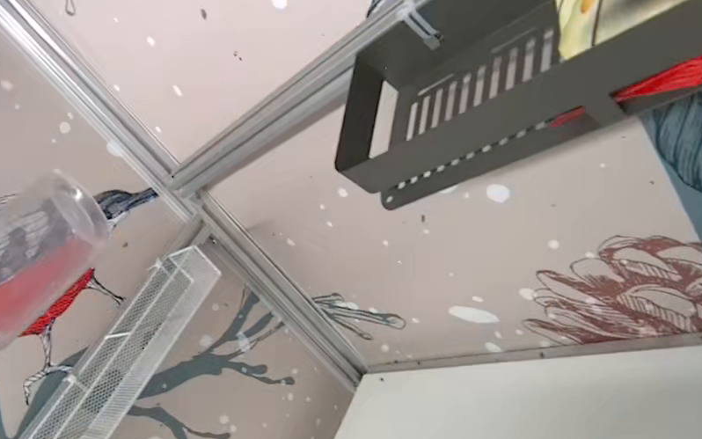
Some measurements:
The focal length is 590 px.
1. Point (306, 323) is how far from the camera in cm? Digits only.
96.5
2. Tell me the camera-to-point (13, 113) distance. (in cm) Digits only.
74.7
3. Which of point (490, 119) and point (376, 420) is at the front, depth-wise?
point (490, 119)
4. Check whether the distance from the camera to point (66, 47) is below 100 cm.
yes
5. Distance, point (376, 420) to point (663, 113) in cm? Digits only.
51.8
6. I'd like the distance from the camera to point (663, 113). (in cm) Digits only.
55.6
